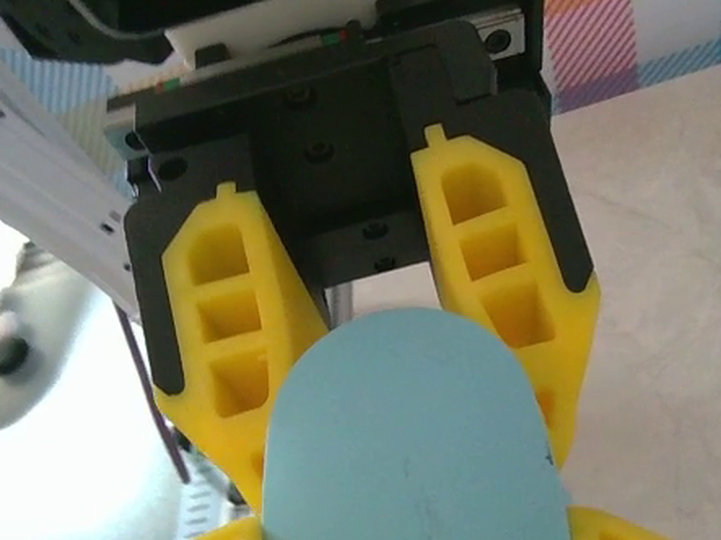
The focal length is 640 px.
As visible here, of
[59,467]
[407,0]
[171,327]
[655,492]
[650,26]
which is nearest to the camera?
[171,327]

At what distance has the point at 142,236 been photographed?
0.393 feet

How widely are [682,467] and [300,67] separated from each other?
372 millimetres

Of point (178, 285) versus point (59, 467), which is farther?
point (59, 467)

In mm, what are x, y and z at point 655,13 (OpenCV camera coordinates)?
(299, -260, 641)

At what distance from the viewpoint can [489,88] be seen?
0.392ft

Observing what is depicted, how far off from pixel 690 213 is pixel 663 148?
0.087 meters

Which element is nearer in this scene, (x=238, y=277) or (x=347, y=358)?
(x=347, y=358)

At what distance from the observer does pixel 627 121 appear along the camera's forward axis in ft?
2.007

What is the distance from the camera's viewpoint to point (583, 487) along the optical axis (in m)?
0.401

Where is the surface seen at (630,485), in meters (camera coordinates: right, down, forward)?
(0.173, 0.138, 0.389)

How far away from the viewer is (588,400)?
0.439 meters

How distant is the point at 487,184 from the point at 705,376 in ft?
1.239

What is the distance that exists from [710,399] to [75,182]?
43.2cm

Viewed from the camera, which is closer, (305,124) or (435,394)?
(435,394)

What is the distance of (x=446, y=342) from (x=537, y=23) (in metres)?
0.082

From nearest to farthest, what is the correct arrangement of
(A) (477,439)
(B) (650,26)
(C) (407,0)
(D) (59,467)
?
1. (A) (477,439)
2. (C) (407,0)
3. (D) (59,467)
4. (B) (650,26)

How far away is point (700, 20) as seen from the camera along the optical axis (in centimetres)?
64.5

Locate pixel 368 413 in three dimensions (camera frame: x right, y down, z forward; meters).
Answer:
(0.001, 0.020, 0.088)

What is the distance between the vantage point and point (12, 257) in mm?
873

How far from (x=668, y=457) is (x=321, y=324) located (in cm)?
33.9

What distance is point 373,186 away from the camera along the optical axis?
5.93 inches

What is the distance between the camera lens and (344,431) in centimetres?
8.7
